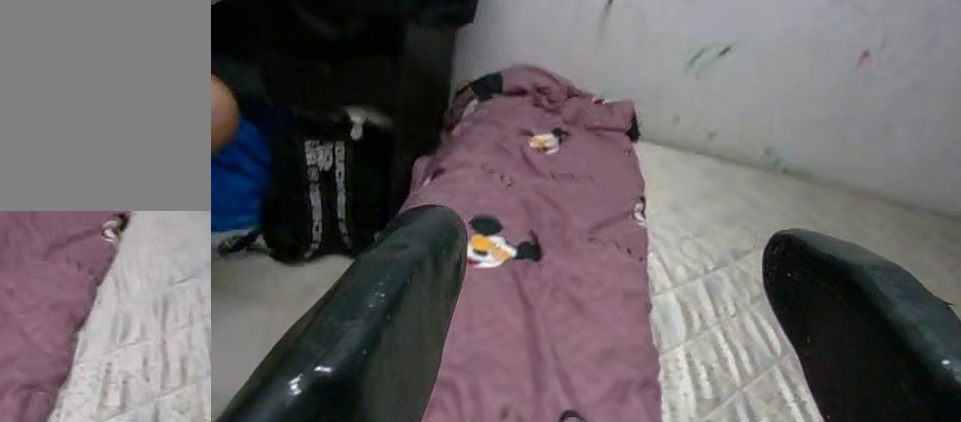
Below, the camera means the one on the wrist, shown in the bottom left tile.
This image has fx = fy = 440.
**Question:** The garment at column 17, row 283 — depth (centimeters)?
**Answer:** 70.4 cm.

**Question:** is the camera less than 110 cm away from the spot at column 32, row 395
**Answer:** yep

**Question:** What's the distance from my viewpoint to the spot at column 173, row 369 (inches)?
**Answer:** The camera is 24.9 in from the spot at column 173, row 369.

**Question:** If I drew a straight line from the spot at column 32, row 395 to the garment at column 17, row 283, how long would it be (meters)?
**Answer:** roughly 0.233 m

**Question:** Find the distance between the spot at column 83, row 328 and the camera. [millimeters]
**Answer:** I'd say 680 mm.

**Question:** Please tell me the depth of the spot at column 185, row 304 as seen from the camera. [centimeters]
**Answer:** I'd say 75.6 cm.

